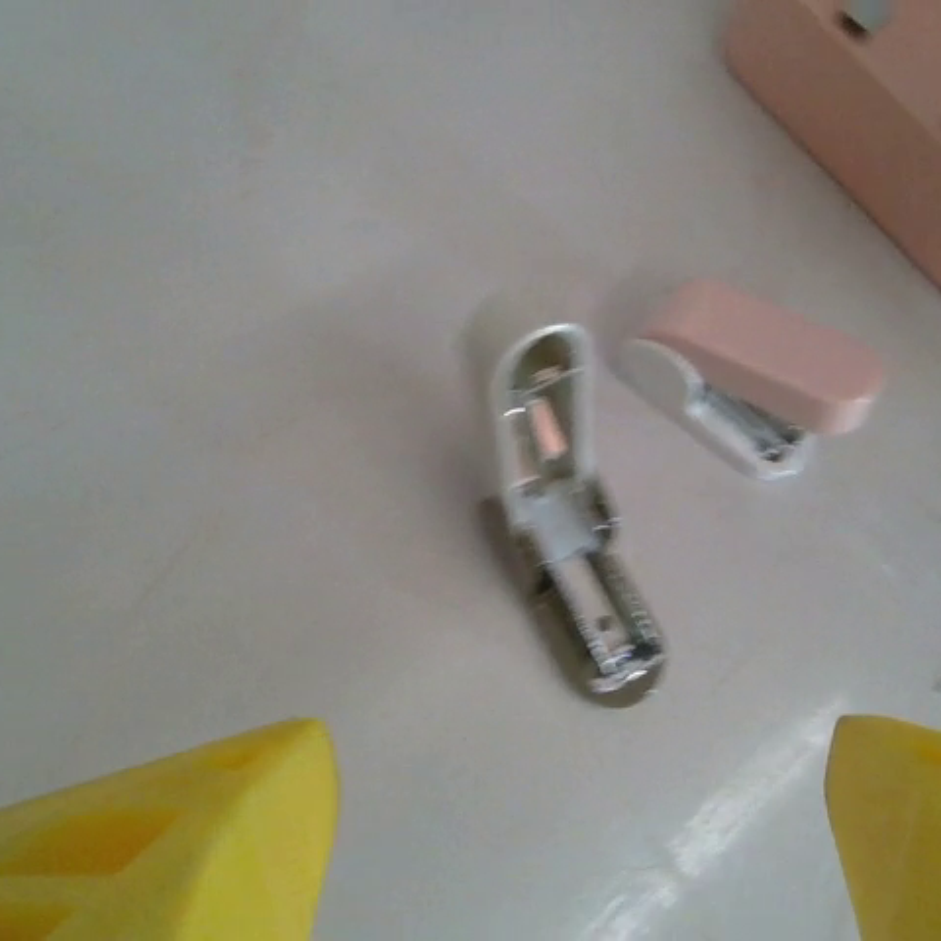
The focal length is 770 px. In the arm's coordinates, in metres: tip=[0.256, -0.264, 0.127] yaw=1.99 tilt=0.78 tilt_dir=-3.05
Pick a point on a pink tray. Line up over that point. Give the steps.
Pink tray: pixel (922, 177)
Spot straight below the gripper: (451, 725)
Error right in the picture ≈ 0.140 m
Error up in the picture ≈ 0.163 m
Picture right, in the arm's axes = (cos(yaw), sin(yaw)) = (cos(1.99), sin(1.99)) = (-0.407, 0.913)
Picture up, in the arm's axes = (-sin(yaw), cos(yaw)) = (-0.913, -0.407)
Move = error right * picture right + error up * picture up = 0.140 * (-0.407, 0.913) + 0.163 * (-0.913, -0.407) = (-0.206, 0.061) m
New position = tip + move = (0.256, -0.264) + (-0.206, 0.061) = (0.050, -0.203) m
Distance to move = sqrt((-0.206)^2 + 0.061^2) = 0.215 m
Lined up before moving (within 0.02 m)? 0.215 >= 0.02, so no
